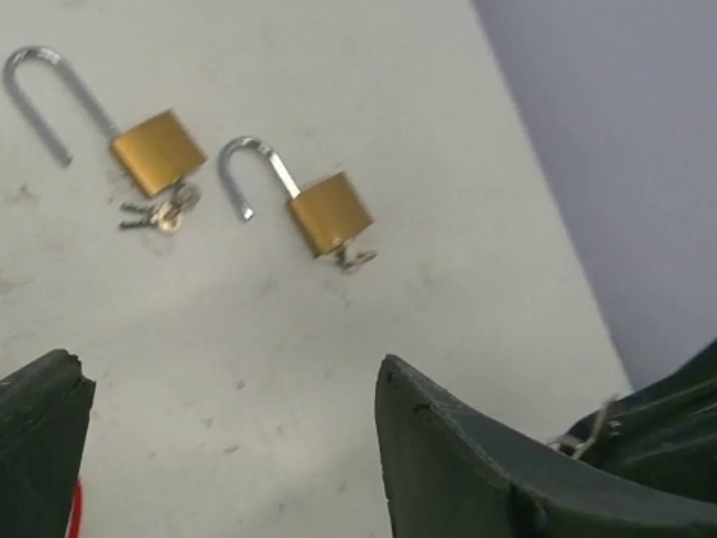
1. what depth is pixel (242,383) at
I'd say 44.6 cm.
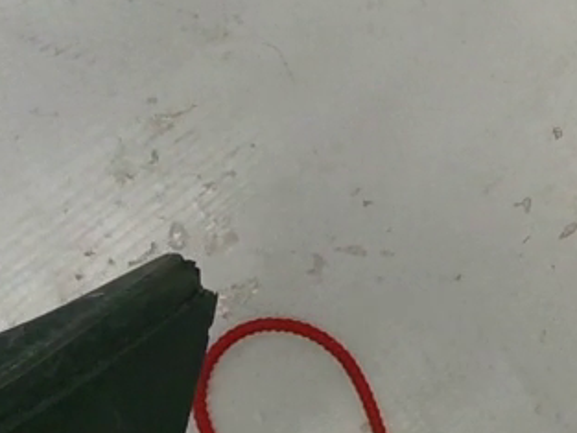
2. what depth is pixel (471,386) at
I'd say 33.1 cm.
